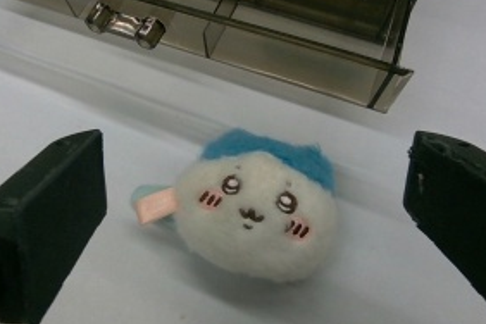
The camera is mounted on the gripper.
Q1. In this wrist-camera shot, is the plush toy at (249,200) to the right or the left of the pink tag at (157,205)?
A1. right

Q2. If the fingers spread to 90mm, is the plush toy at (249,200) narrow enough for them? (yes/no)
A2. yes

